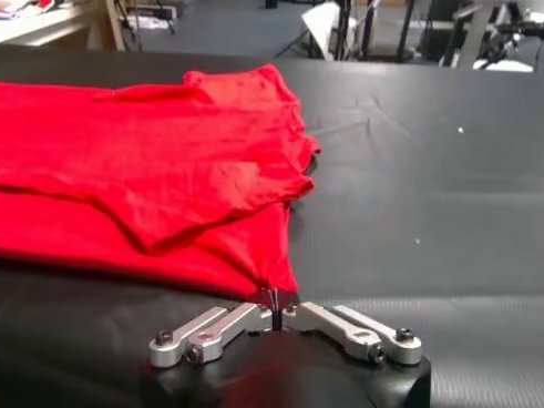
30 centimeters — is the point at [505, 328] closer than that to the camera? yep
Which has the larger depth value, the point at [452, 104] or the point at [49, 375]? point at [452, 104]
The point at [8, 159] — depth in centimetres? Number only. 34
